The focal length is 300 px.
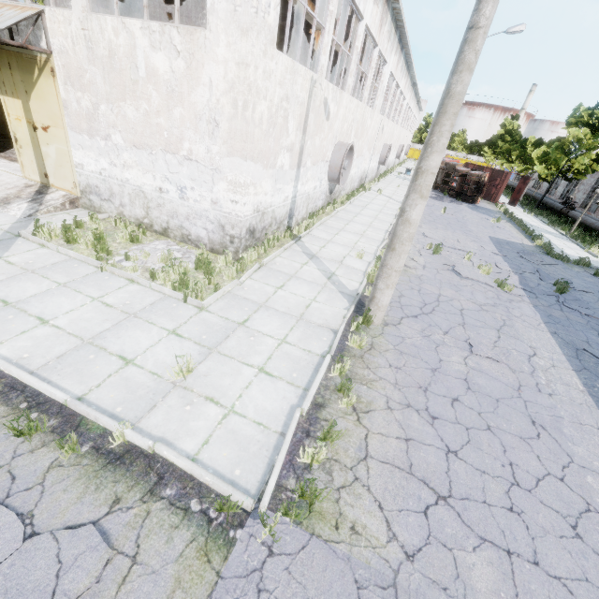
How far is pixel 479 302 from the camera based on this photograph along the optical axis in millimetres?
9766

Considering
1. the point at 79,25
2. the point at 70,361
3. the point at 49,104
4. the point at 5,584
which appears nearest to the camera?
the point at 5,584

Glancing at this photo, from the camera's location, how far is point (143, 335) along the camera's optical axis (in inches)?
228

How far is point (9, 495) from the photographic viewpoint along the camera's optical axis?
330 centimetres

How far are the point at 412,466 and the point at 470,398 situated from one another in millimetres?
2289

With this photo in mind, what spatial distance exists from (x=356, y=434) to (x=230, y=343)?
2.91 metres

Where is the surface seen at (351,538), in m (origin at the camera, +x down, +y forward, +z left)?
(2.81, 3.52, -0.61)

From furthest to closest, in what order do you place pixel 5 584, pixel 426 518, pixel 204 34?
pixel 204 34 → pixel 426 518 → pixel 5 584

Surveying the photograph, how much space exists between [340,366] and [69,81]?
11028 mm

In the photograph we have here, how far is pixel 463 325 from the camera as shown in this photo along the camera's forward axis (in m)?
8.32

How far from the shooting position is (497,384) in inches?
252

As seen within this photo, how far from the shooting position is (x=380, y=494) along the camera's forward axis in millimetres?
4004

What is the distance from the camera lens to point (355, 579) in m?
3.20

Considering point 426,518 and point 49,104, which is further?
point 49,104

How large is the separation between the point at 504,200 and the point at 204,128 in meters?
39.6

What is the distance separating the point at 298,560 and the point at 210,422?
205cm

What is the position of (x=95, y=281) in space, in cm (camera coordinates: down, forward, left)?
(-43, 705, 479)

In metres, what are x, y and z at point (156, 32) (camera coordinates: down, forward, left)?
(-6.43, 7.21, 3.44)

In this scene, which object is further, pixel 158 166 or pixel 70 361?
pixel 158 166

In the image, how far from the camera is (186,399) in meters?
4.74

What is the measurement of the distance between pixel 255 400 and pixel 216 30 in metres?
7.99

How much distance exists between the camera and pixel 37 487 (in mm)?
3412

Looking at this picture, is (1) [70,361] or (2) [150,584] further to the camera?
(1) [70,361]
